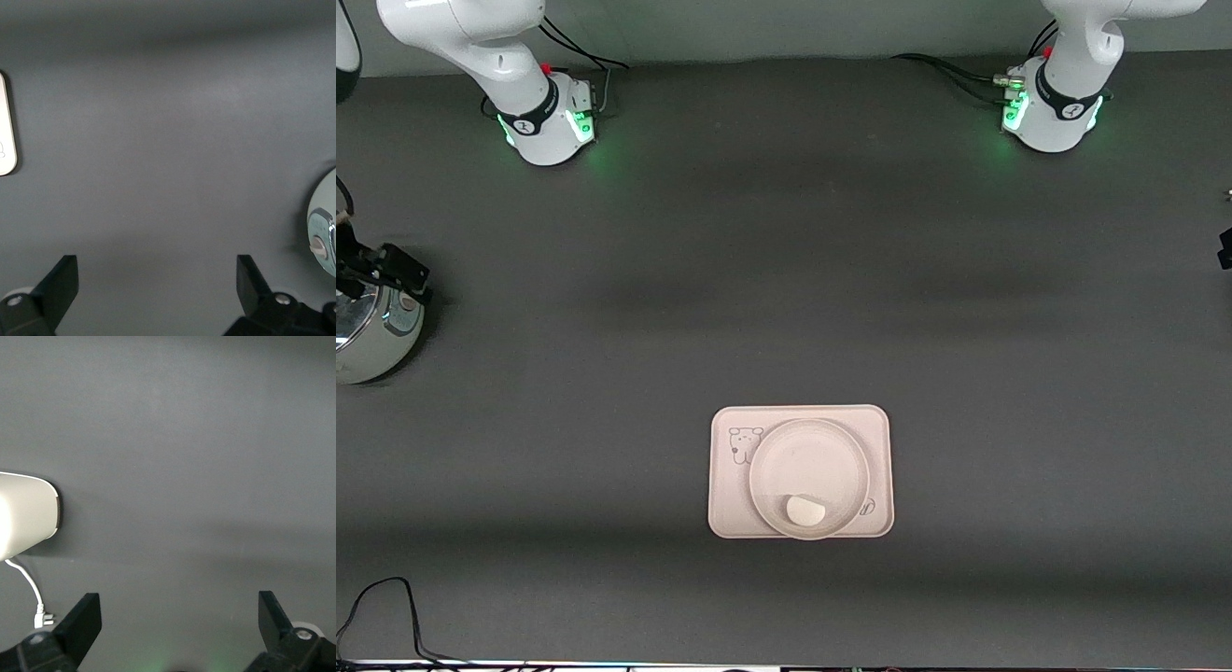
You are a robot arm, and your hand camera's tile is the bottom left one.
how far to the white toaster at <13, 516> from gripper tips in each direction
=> Left by 11.6 inches / up by 0.8 inches / forward by 11.1 inches
